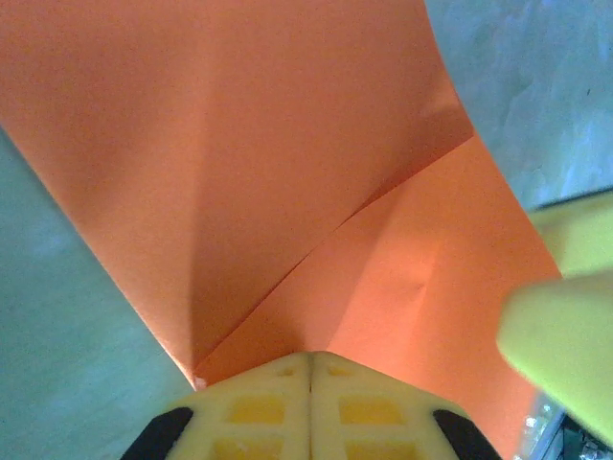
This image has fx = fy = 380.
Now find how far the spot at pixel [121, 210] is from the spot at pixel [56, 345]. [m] 0.024 m
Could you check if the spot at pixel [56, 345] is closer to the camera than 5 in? yes
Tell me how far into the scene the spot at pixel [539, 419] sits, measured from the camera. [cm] 23.2 cm
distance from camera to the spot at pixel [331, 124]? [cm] 8.7 cm
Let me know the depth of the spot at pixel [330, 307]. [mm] 96 mm
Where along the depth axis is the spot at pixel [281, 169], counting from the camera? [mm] 81 mm
